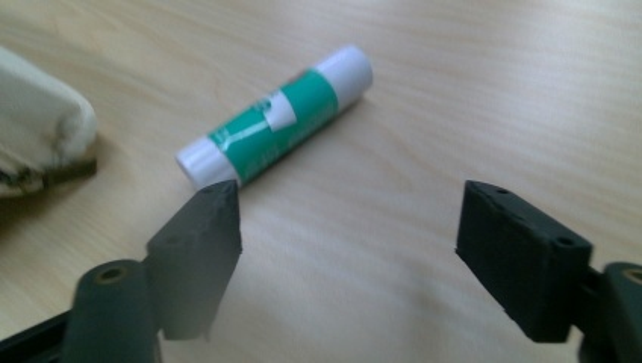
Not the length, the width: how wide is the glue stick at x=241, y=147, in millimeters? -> Just about 24 millimeters.
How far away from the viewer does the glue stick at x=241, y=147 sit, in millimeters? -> I'd estimate 134 millimeters.
